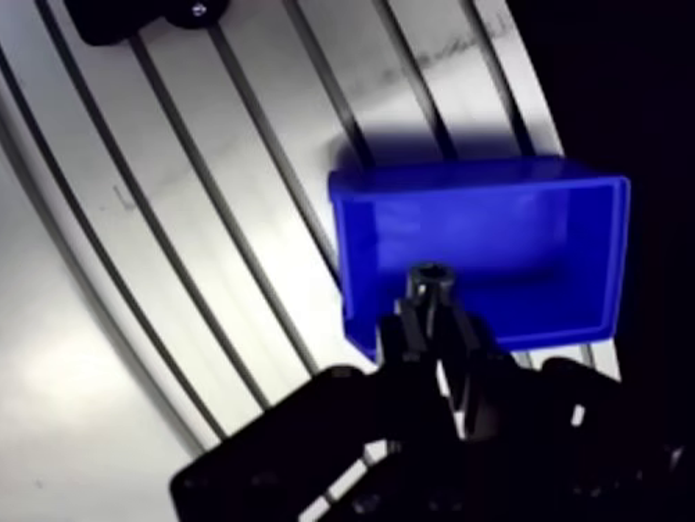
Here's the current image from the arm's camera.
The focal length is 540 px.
| lens-to-table seen at (236, 208) distance | 34.7 centimeters |
| Euclidean distance the table seen at (236, 208) to point (527, 272) | 20.6 centimeters |
| point (354, 220) distance from lens | 32.5 centimeters |
